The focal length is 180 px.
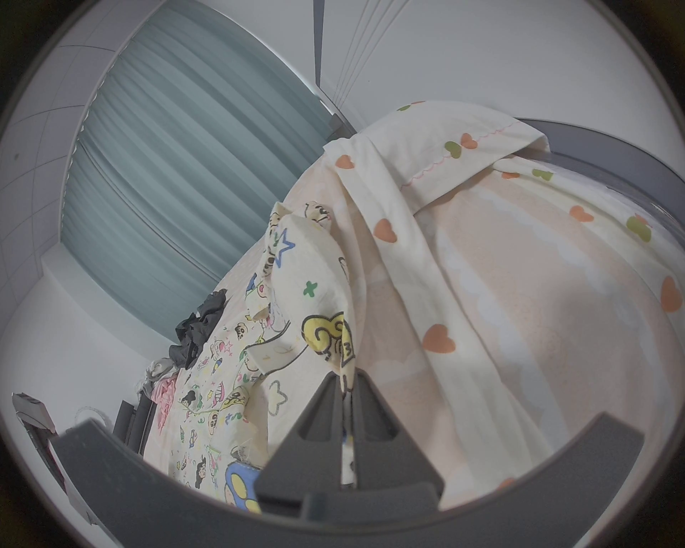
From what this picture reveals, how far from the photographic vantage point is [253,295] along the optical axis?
25.1 cm

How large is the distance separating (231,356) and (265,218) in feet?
4.334

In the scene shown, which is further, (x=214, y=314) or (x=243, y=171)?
(x=243, y=171)

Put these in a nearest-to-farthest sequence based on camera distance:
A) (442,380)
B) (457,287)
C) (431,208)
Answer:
(442,380)
(457,287)
(431,208)

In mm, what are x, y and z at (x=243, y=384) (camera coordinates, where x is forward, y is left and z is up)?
(203, 129, -145)

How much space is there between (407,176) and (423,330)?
0.173m

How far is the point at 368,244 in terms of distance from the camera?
6.42 inches

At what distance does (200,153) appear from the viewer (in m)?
1.002

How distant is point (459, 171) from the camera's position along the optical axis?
0.175 meters

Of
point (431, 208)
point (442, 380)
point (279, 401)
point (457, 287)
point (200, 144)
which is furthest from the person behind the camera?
point (200, 144)

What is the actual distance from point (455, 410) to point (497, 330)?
0.178 ft

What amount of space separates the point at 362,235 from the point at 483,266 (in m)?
0.107

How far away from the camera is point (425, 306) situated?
0.419ft

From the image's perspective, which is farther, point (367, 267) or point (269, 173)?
point (269, 173)

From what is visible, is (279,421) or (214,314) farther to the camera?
(214,314)

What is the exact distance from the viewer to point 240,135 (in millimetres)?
1017

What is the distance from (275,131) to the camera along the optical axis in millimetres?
1095

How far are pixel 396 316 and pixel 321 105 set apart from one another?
156.3 cm

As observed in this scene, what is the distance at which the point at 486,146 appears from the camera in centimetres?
15.7

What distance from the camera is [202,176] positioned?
3.619ft

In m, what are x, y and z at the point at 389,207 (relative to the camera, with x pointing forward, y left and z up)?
(0.163, -0.044, 0.062)

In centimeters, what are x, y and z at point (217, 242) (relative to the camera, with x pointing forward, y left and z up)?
(142.0, 110.1, 28.3)
